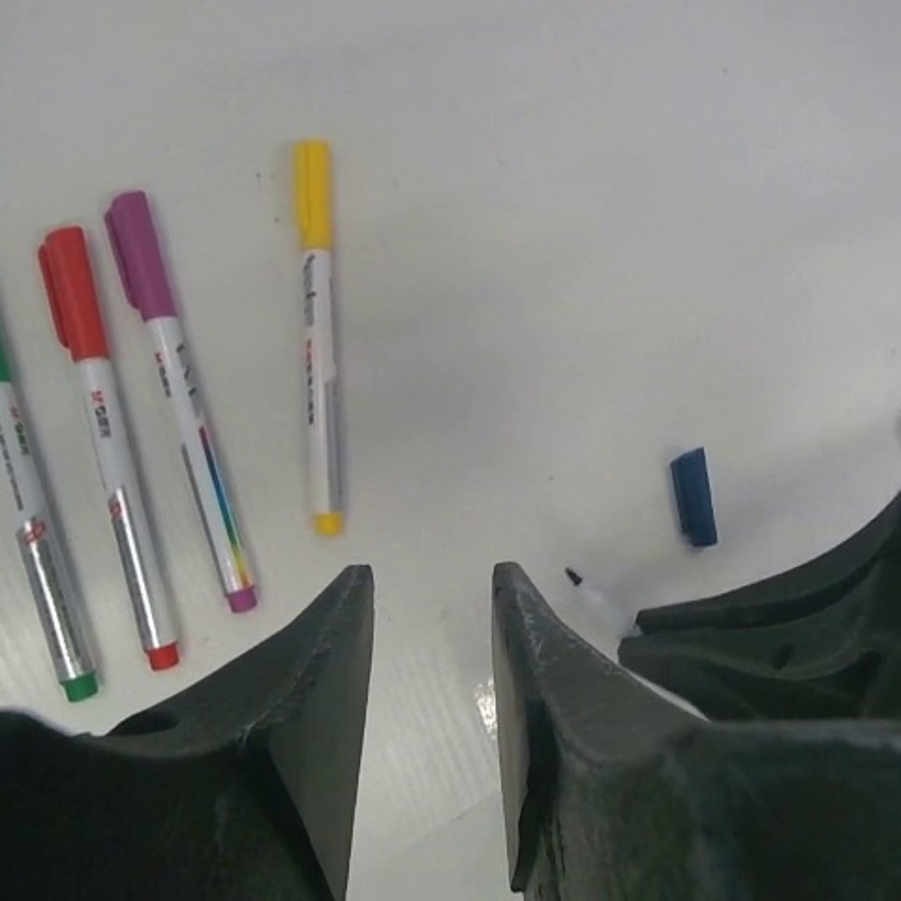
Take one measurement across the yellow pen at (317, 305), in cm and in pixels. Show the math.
Physical span: about 13.8 cm
Endpoints: (311, 141), (326, 535)
Span in pixels = sqrt((326 - 311)^2 + (535 - 141)^2) = 394 px
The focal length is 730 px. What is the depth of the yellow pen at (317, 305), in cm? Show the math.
Distance from the camera = focal length * physical span / span in pixels = 730 * 13.8 / 394 = 25.6 cm
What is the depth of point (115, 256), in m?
0.236
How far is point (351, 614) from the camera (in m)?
0.124
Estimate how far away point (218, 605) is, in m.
0.244
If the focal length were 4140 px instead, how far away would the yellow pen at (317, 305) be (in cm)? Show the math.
Distance from the camera = focal length * physical span / span in pixels = 4140 * 13.8 / 394 = 145.0 cm
